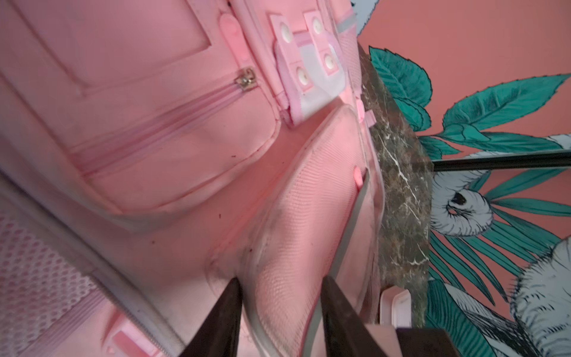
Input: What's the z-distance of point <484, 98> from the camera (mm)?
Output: 467mm
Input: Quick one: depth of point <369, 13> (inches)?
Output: 14.5in
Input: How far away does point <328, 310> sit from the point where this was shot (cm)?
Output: 7.9cm
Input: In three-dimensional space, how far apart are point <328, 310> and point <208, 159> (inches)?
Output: 3.5in
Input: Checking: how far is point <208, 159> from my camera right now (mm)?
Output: 111mm
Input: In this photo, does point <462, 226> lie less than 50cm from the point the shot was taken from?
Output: no
